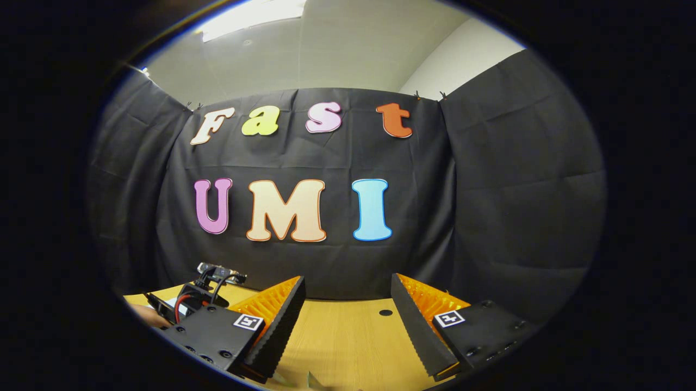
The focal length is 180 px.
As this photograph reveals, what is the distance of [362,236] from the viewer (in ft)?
2.487

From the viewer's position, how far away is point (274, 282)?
679 mm

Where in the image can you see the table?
[348,347]

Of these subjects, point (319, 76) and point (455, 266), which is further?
point (319, 76)

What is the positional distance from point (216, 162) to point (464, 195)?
134.7cm

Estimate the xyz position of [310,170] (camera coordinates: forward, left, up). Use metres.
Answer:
(0.792, 0.173, 0.155)

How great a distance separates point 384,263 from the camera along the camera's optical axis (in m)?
0.743

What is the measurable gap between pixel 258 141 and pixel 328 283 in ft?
2.877

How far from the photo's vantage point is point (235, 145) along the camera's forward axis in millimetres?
769

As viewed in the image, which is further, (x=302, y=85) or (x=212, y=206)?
(x=302, y=85)

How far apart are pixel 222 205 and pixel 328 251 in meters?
0.570

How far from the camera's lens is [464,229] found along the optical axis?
0.740 m

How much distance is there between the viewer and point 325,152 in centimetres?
81.6

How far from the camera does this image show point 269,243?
2.337ft

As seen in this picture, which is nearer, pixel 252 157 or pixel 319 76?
pixel 252 157

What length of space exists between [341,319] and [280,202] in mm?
626

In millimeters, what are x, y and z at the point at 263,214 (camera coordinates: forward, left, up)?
(726, 380, -74)

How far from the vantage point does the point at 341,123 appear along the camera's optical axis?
2.794 feet
